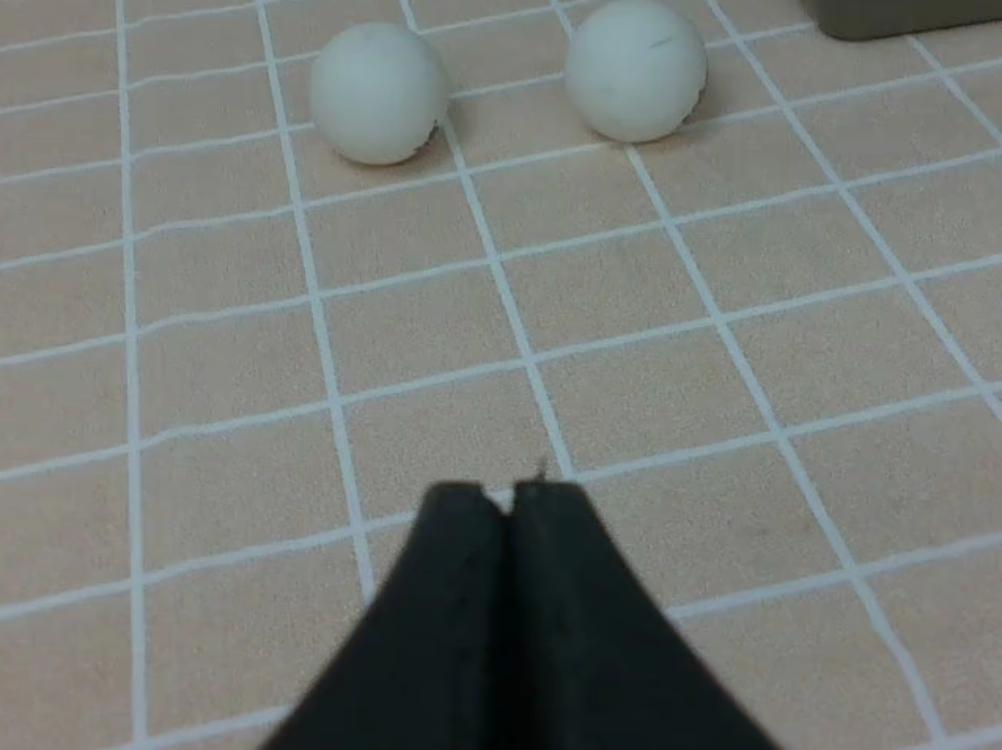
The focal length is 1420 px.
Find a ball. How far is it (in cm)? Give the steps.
Location: (376, 73)
Edge pixels: (379, 24), (379, 164)
Span in the image = 164 - 24 = 140 px
Real span ~ 3.8 cm
Depth = focal length * real span / span in the image = 1420 * 3.8 / 140 = 38.5 cm
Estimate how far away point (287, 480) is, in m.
0.311
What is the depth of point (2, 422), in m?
0.333
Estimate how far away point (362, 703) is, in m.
0.082
